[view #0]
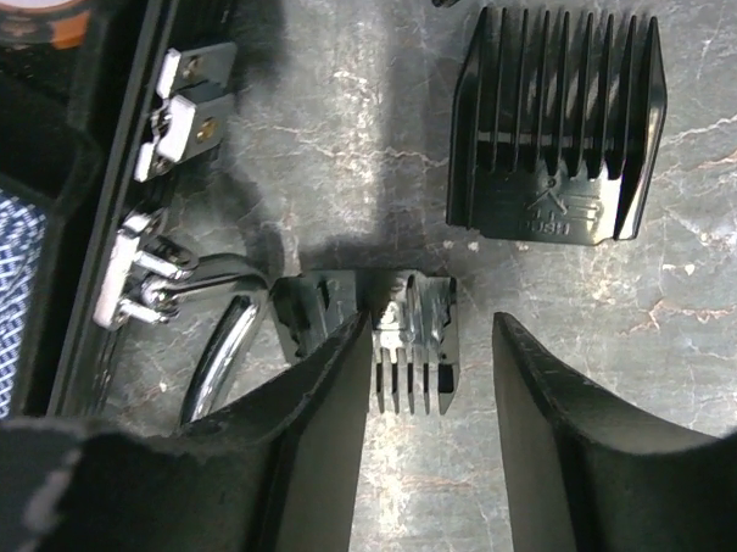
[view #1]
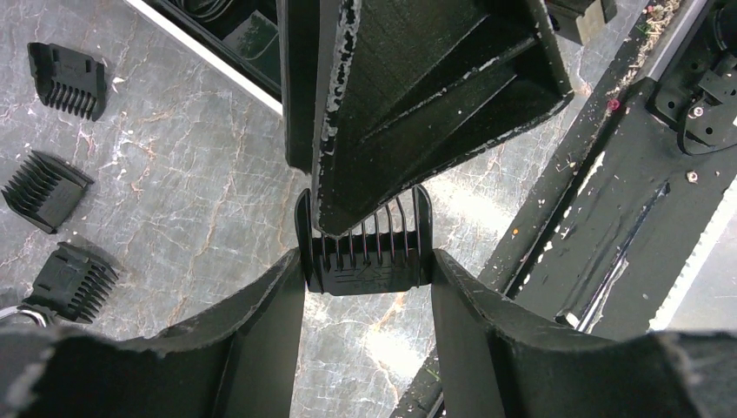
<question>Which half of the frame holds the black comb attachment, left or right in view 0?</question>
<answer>Right.</answer>
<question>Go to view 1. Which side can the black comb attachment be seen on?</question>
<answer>Left.</answer>
